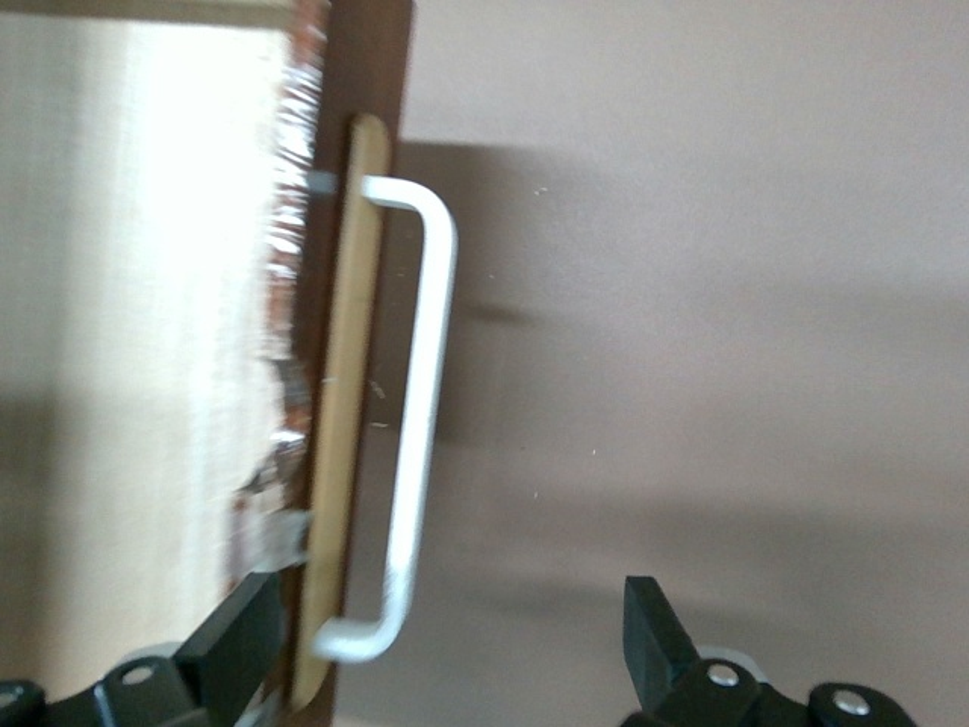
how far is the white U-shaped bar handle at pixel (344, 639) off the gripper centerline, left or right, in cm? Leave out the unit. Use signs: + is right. -4.0
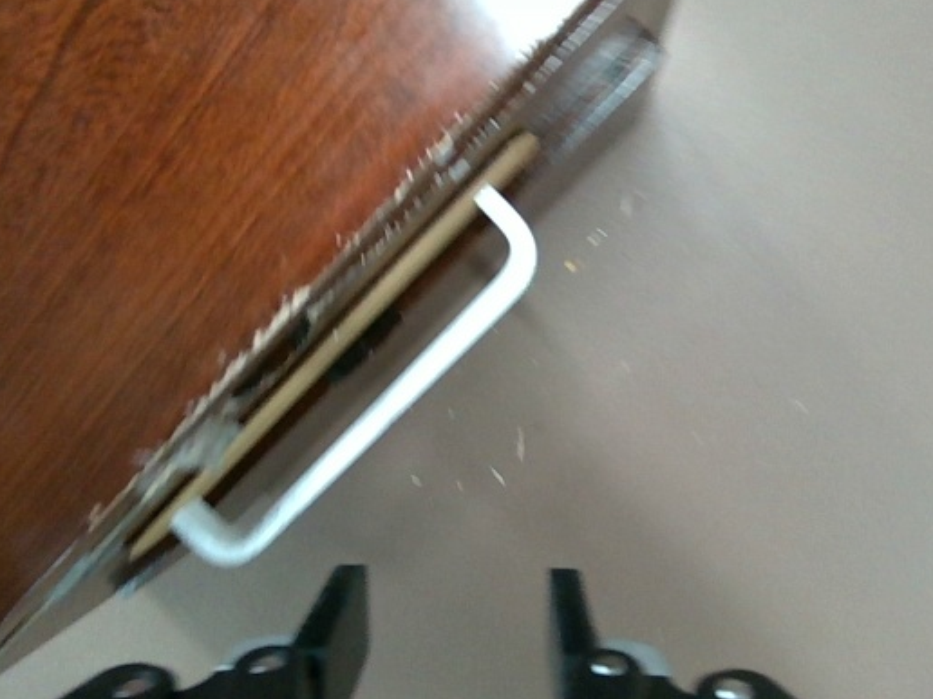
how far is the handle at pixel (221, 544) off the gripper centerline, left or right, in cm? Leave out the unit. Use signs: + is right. -8.9
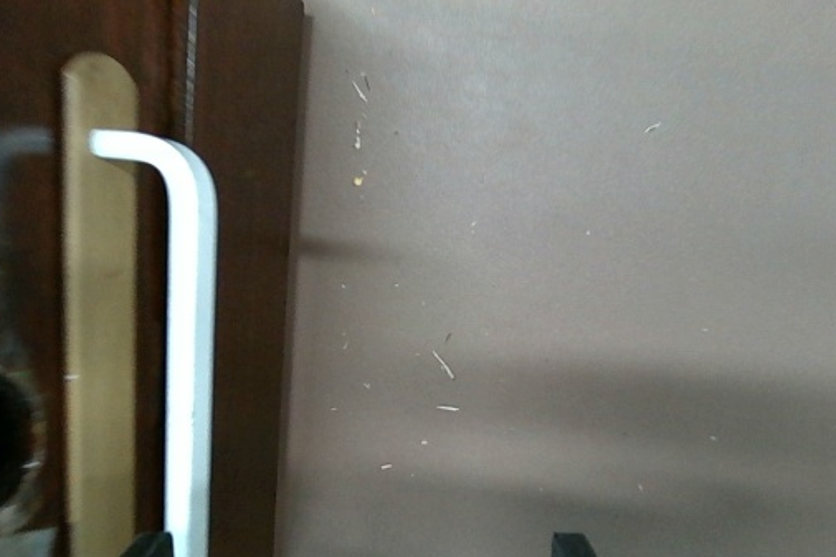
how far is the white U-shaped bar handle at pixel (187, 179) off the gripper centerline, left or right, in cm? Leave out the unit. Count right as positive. -4.8
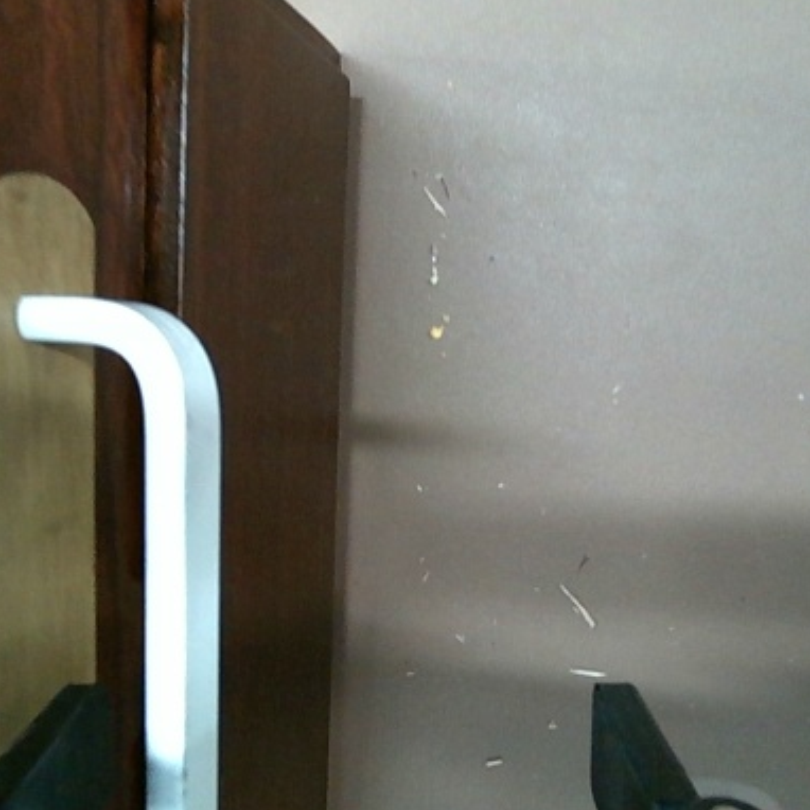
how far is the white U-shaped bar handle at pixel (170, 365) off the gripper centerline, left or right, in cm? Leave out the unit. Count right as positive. -2.6
